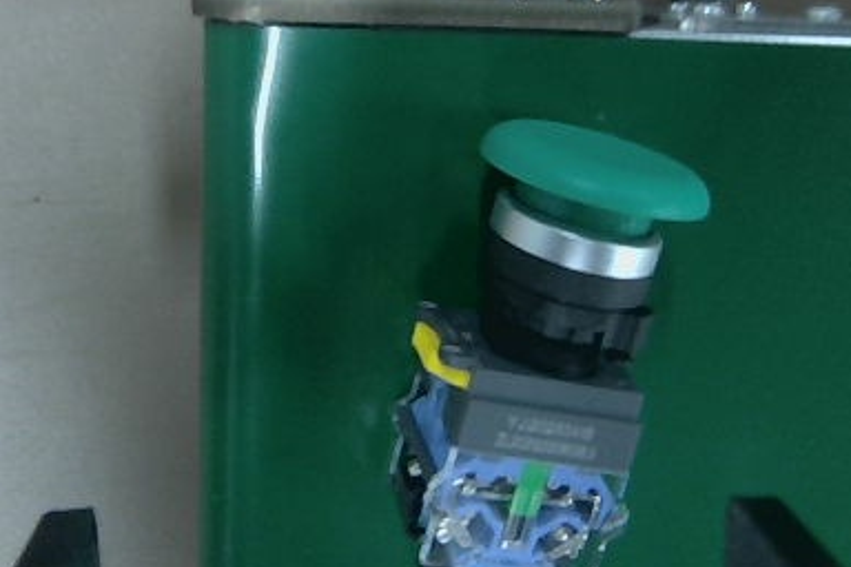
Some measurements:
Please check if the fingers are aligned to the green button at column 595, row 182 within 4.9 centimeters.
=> nope
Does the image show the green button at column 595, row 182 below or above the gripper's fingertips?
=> above
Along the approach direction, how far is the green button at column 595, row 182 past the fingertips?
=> 3 centimeters
